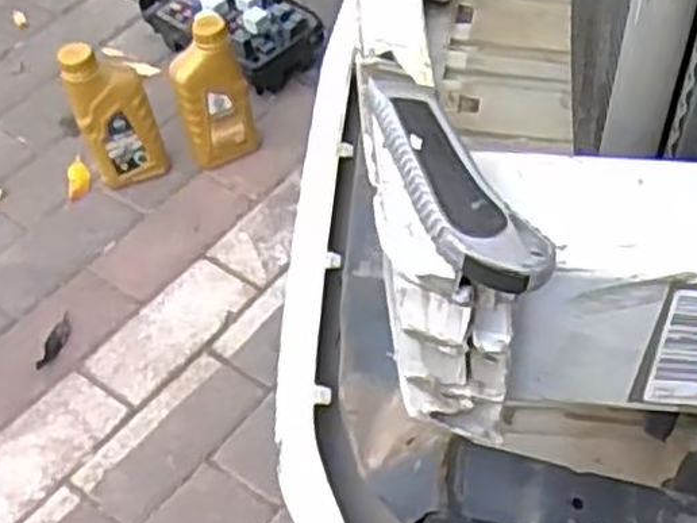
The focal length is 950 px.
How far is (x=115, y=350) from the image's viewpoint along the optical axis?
1088 mm

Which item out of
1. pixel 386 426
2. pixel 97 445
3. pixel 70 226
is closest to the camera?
pixel 386 426

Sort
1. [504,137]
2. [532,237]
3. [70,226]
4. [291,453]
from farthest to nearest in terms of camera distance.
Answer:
[70,226] > [504,137] > [291,453] > [532,237]

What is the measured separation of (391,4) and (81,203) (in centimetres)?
85.9

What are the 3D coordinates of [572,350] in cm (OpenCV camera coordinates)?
(9.3, 3.7, 38.6)

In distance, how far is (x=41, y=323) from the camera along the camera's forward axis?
1.116 meters

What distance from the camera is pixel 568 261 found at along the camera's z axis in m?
0.351

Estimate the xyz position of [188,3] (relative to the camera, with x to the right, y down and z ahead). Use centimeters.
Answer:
(-22.0, -36.0, 137.5)

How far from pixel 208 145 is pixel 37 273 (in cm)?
25.5

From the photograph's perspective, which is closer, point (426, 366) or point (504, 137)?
point (426, 366)

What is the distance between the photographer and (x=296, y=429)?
67.5cm

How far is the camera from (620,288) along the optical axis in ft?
1.160

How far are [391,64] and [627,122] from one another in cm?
13.5

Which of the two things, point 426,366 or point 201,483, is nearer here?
point 426,366

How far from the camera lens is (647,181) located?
0.378m

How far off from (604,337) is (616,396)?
0.041 meters

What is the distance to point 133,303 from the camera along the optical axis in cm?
113.0

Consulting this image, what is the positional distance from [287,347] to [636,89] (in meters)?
0.354

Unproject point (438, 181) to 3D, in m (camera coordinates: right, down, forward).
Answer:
(0.033, -0.029, 0.345)

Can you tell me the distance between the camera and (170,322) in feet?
3.640

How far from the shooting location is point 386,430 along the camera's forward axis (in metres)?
0.586

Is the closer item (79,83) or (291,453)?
(291,453)

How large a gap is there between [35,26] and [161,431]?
28.95 inches
